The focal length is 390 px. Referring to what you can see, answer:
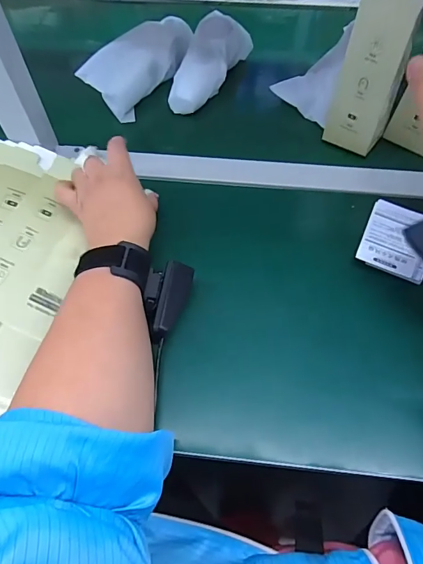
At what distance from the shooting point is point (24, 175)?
426mm

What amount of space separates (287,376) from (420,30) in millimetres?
389

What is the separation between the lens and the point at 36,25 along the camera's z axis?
800 millimetres

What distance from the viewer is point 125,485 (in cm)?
26.1

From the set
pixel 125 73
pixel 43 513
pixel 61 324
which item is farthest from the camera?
pixel 125 73

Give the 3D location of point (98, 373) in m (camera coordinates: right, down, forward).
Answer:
(-0.080, 0.064, 0.276)

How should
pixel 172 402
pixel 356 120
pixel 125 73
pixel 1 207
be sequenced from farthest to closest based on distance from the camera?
pixel 125 73
pixel 356 120
pixel 1 207
pixel 172 402

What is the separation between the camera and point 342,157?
1.650 ft

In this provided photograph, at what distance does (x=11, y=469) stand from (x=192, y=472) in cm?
77.3

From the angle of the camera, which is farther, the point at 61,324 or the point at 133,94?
the point at 133,94

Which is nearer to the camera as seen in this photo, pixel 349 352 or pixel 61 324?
pixel 61 324

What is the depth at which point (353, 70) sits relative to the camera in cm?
42.7

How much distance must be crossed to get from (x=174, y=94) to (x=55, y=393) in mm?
422

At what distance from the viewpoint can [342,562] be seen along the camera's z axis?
10.22 inches

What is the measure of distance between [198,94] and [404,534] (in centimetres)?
51.5

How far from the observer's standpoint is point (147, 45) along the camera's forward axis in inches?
20.78

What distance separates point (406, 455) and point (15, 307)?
0.359 metres

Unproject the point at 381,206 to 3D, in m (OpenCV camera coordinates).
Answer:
(0.187, -0.084, 0.431)

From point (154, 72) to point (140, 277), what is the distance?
36.6cm

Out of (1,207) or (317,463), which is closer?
(317,463)

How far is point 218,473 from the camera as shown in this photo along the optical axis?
3.120 feet

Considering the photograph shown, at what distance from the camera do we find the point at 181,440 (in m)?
0.327

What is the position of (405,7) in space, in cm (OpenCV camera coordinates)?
(18.0, -25.4, 35.8)
